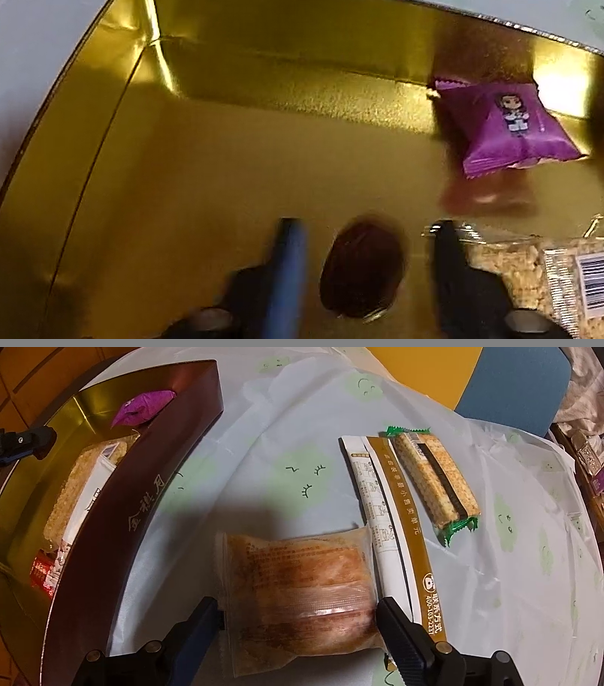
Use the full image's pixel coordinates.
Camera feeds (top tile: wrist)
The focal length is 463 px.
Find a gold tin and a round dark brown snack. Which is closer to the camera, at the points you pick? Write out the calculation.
Gold tin: at (219, 23), depth ~ 21.1 cm
Round dark brown snack: at (362, 277), depth ~ 12.2 cm
Compare the depths: 12.2 < 21.1
Answer: round dark brown snack
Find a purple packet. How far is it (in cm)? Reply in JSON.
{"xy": [509, 131], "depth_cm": 19.0}
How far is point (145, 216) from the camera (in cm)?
17.2
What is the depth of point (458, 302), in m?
0.09
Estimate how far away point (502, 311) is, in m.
0.08
